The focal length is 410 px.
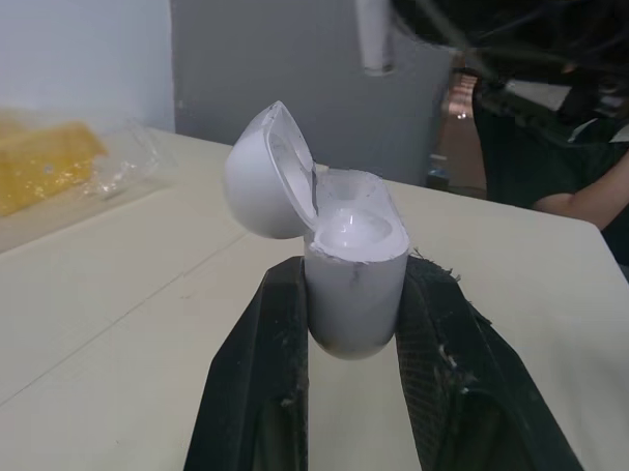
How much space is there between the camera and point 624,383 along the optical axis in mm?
270

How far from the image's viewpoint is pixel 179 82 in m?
0.824

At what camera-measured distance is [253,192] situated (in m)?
0.076

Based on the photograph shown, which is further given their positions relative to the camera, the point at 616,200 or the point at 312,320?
the point at 616,200

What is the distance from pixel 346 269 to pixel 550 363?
0.902ft

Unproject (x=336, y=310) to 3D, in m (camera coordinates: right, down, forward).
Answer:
(0.004, 0.014, 0.078)

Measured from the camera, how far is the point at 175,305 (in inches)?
12.46

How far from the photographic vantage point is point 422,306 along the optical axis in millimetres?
70

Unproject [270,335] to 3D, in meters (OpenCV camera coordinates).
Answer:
(-0.007, 0.016, 0.066)

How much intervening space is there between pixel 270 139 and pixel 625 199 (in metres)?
0.987

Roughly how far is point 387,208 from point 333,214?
12mm

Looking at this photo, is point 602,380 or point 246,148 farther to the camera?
point 602,380

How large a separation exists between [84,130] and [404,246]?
0.524m

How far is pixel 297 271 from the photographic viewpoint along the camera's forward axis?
8.3 cm

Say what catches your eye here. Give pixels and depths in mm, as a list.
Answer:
- small white plastic earbud case (356, 270): 73 mm

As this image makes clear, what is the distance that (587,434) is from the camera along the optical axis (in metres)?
0.233

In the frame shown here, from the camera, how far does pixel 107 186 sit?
1.533 ft

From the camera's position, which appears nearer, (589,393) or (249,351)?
(249,351)
